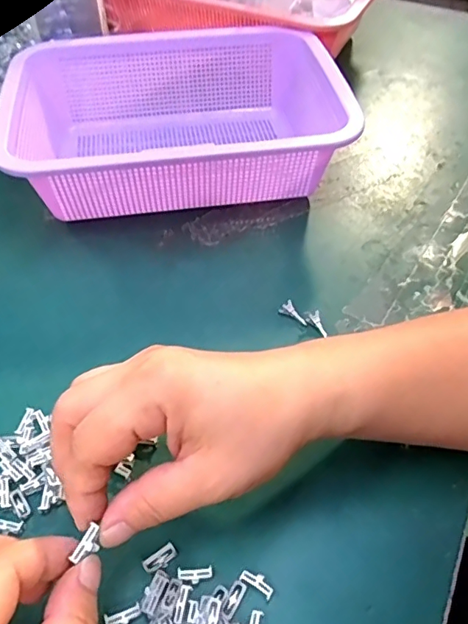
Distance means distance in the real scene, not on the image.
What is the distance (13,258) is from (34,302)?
0.050 metres

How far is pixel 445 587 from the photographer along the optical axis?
242 mm

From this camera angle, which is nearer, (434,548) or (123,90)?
(434,548)

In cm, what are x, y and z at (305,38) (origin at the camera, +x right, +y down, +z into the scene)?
(6.2, -23.7, 43.9)

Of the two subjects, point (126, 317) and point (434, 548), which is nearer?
point (434, 548)

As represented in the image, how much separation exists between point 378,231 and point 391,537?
0.227m

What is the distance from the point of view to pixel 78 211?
0.388m

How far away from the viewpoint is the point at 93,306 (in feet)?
1.140

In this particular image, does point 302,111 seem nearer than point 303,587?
No

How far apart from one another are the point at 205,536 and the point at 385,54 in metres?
0.549

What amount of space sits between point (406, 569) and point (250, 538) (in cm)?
7.7

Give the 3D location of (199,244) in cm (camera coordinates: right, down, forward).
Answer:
(-2.6, -5.2, 38.6)

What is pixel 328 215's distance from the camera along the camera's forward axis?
0.407m

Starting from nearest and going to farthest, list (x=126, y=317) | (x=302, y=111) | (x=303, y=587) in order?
(x=303, y=587) < (x=126, y=317) < (x=302, y=111)

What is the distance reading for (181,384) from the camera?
0.194 meters

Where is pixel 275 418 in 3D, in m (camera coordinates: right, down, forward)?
(0.017, 0.043, 0.204)

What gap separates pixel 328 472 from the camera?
0.913ft

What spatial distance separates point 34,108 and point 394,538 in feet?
1.353

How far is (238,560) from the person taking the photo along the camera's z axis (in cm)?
24.6

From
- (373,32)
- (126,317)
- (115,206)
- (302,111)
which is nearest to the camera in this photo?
(126,317)

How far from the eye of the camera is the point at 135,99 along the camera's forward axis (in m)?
0.478

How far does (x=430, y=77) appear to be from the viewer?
55.0 centimetres

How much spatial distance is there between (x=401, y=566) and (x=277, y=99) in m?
0.405
